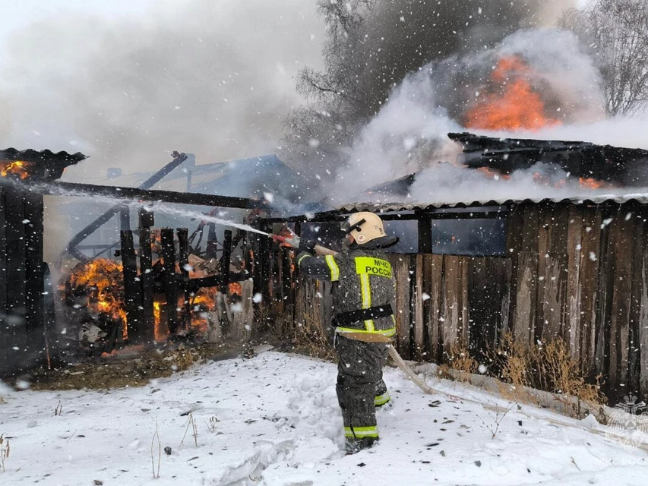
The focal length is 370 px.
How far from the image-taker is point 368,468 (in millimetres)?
3215

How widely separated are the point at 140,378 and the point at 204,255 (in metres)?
5.95

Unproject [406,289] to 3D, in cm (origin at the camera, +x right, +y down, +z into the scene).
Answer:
(151, 86, 676)

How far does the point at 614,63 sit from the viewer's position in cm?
1979

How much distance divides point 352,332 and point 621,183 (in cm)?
1183

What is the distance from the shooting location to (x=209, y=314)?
8.60 meters

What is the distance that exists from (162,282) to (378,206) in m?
4.90

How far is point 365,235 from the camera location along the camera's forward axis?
3.88m

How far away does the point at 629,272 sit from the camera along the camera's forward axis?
4.69 meters

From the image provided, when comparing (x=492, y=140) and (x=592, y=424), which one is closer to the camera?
(x=592, y=424)

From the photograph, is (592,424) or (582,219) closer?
(592,424)

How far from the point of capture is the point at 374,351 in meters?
3.79

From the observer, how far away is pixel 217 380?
6169mm

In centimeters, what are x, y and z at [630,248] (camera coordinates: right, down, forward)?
(394, 7, 470)

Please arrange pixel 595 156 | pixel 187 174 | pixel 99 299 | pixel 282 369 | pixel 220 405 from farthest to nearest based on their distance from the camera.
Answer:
1. pixel 187 174
2. pixel 595 156
3. pixel 99 299
4. pixel 282 369
5. pixel 220 405

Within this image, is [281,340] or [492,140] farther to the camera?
[492,140]

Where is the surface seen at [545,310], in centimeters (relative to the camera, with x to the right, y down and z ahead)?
(320, 98, 530)

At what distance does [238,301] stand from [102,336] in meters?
2.83

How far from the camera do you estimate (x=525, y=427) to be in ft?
13.0

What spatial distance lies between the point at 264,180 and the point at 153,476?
26.9 meters

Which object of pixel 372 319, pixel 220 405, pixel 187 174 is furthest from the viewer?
pixel 187 174

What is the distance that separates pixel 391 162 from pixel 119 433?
70.9 feet

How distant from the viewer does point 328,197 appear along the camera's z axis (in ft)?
61.0
